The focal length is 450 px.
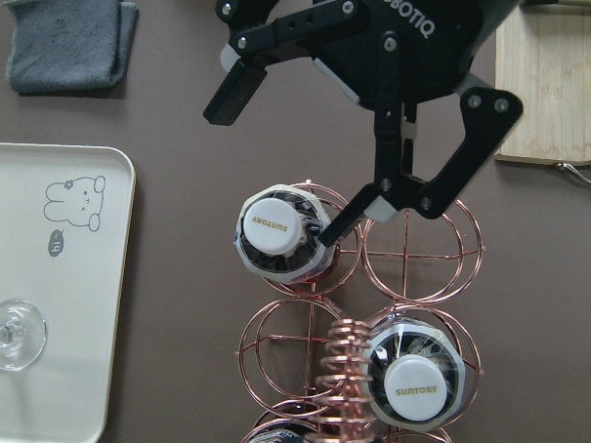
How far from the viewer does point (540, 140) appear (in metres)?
0.459

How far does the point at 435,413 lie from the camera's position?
247 millimetres

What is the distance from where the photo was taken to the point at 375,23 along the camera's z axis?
0.586 feet

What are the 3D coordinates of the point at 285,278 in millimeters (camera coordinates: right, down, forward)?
(-6, 34, 268)

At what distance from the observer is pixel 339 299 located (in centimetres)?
45.1

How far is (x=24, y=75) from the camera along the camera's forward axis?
497 millimetres

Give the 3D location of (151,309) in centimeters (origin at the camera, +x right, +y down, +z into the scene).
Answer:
(-14.4, 8.9, 45.9)

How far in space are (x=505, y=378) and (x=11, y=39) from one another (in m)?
0.643

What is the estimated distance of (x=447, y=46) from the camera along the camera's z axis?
170 millimetres

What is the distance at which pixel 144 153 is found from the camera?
0.490 meters

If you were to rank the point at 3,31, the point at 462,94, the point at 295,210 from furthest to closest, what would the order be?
the point at 3,31, the point at 295,210, the point at 462,94

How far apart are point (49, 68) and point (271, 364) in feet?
1.304

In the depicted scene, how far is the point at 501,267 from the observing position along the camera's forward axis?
1.476 feet

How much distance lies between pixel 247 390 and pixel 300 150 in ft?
0.814

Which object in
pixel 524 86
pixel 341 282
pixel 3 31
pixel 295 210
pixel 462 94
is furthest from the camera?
pixel 3 31

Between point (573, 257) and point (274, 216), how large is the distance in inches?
13.96

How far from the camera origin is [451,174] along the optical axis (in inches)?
6.97

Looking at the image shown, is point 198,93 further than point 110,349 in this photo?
Yes

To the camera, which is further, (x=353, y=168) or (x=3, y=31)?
(x=3, y=31)

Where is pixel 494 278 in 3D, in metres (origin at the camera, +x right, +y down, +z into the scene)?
(0.198, 0.057, 0.448)

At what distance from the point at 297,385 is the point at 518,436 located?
21.2 centimetres

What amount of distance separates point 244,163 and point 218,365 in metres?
0.207

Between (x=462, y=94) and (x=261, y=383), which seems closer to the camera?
(x=462, y=94)
